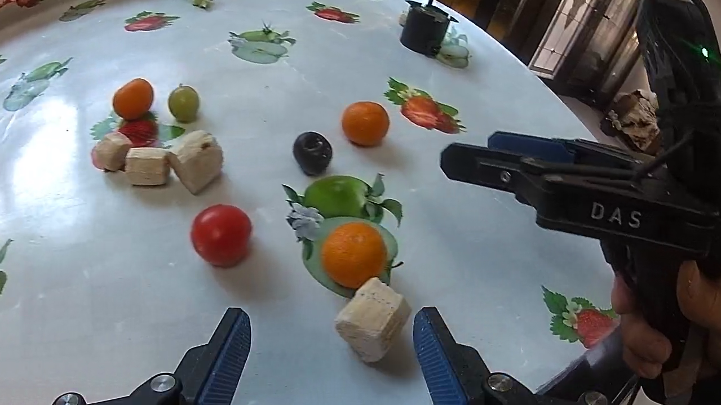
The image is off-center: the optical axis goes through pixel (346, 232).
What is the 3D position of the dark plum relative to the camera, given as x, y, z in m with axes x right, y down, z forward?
-0.012, -0.046, 0.218

